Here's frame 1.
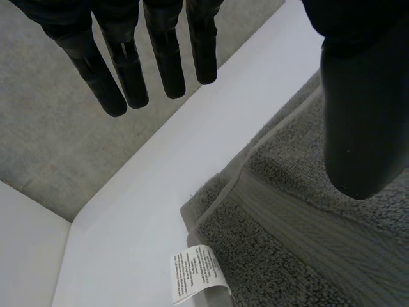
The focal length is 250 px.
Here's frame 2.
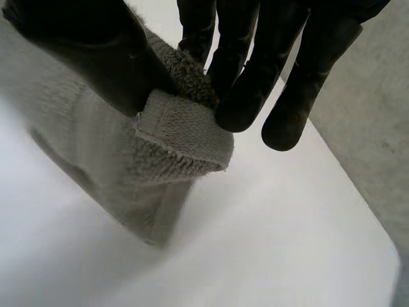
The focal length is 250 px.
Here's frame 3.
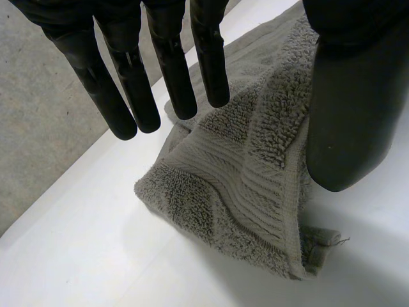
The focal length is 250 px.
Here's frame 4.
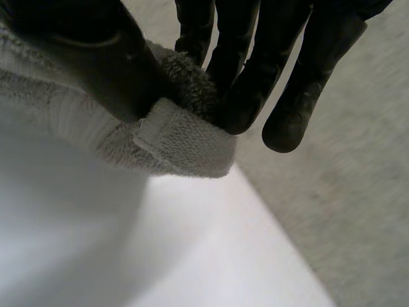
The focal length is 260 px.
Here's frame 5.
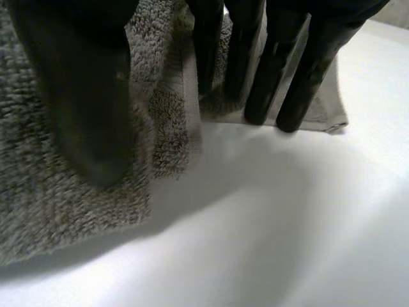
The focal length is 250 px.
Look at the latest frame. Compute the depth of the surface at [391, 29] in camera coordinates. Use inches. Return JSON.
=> {"answer_in": 20.8}
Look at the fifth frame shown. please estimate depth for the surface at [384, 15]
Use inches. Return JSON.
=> {"answer_in": 22.7}
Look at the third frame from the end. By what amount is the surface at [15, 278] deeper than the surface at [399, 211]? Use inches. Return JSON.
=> {"answer_in": 9.9}
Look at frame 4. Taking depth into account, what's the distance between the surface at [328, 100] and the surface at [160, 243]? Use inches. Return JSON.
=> {"answer_in": 17.2}
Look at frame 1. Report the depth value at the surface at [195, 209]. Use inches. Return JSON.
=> {"answer_in": 11.8}
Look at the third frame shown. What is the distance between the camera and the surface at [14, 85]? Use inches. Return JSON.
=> {"answer_in": 22.6}
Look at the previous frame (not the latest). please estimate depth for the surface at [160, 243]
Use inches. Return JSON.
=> {"answer_in": 12.3}
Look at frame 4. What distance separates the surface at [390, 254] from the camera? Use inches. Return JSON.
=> {"answer_in": 19.9}
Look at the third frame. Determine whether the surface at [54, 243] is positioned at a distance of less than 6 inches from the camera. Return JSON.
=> {"answer": false}
